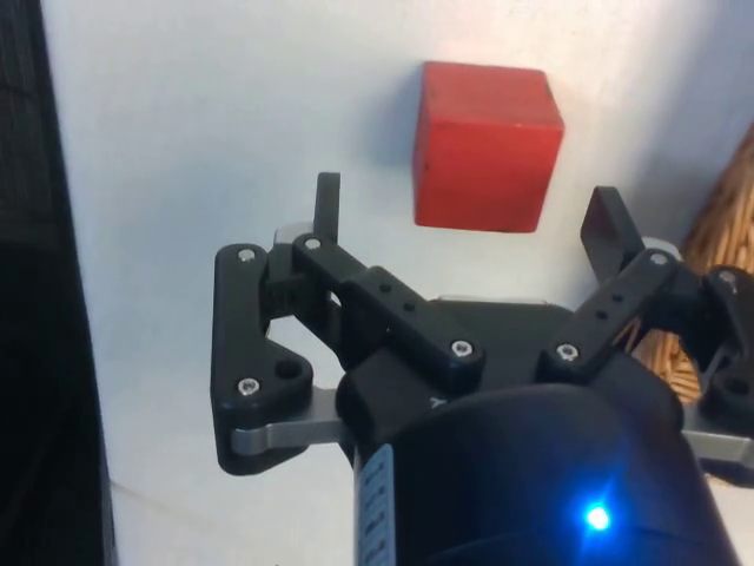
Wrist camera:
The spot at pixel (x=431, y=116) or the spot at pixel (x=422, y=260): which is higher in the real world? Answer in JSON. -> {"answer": "spot at pixel (x=431, y=116)"}
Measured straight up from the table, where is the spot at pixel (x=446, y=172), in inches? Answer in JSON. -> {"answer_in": 2.0}
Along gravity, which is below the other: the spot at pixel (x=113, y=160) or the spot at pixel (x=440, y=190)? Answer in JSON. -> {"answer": "spot at pixel (x=113, y=160)"}
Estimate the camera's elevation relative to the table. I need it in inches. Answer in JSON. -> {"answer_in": 11.2}
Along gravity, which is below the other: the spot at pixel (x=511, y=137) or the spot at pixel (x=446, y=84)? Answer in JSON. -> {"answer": "spot at pixel (x=446, y=84)"}
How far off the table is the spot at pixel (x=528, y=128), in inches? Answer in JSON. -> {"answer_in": 2.0}
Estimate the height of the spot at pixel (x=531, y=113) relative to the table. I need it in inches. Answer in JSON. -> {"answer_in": 1.6}
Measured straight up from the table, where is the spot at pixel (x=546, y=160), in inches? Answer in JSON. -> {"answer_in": 2.0}
